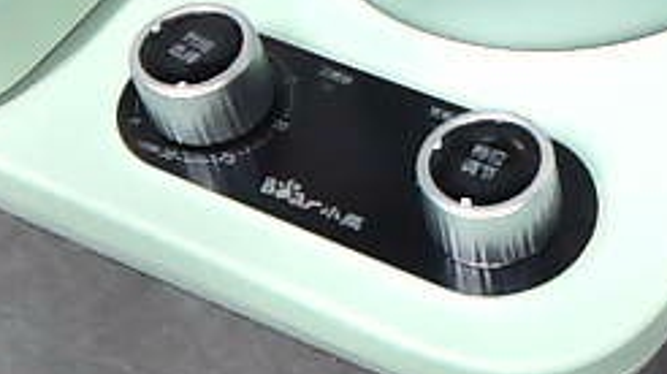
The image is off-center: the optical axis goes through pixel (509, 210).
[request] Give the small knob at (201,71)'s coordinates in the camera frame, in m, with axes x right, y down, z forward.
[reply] -0.077, -0.035, 0.305
